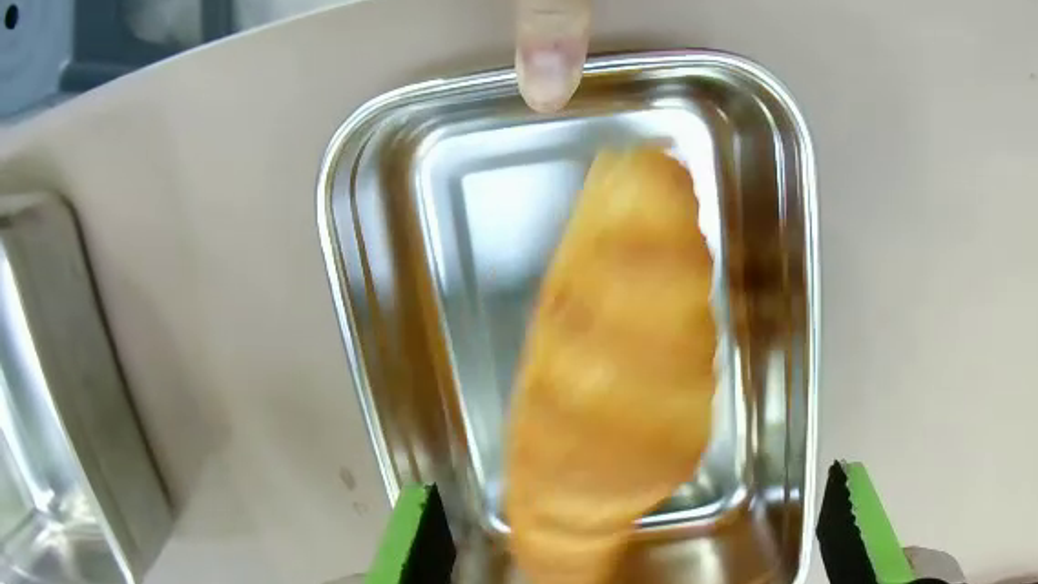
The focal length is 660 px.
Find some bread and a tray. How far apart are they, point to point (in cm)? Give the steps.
Bread: at (612, 364), depth ≈ 16.7 cm
Tray: at (798, 234), depth ≈ 16.7 cm
Difference in the image plane ≈ 6.0 cm
Depth difference = 16.7 - 16.7 = 0.0 cm
Straight-line distance = √(difference in the image plane² + depth difference²) = √(6.0² + 0.0²) = 6.0 cm
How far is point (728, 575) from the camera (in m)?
0.223
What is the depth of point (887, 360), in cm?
23.5
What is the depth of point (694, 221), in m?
0.172
